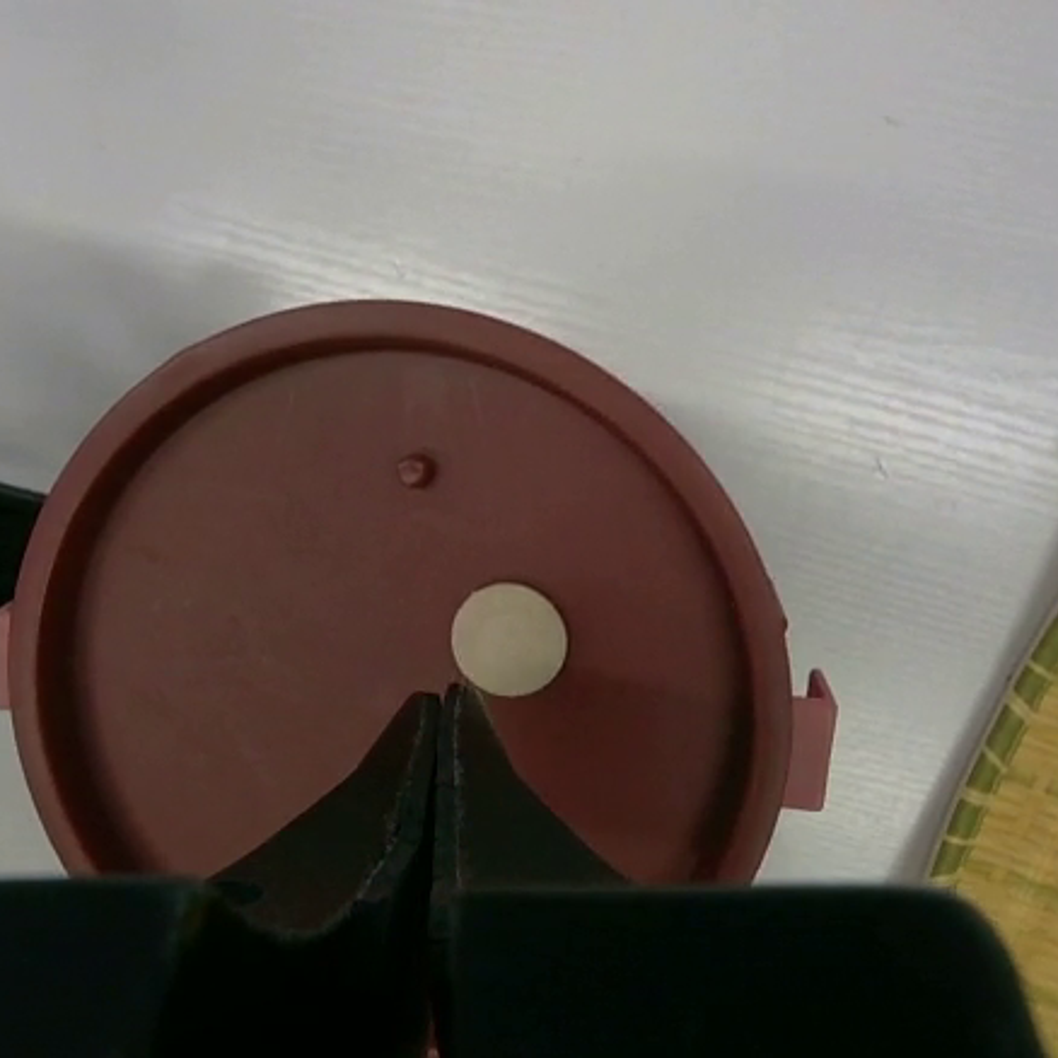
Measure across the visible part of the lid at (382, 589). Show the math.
True size ~ 13.1 cm
Opposite edges: (21, 584), (775, 595)
Apparent size = sqrt((775 - 21)**2 + (595 - 584)**2) = 754 px
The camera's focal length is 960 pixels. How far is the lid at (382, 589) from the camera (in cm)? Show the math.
Distance = focal length * true size / apparent size = 960 * 13.1 / 754 = 16.7 cm
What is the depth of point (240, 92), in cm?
31.5
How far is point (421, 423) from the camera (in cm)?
15.6
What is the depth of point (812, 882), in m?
0.33
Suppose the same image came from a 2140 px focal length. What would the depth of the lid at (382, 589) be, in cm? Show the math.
Distance = focal length * true size / apparent size = 2140 * 13.1 / 754 = 37.2 cm
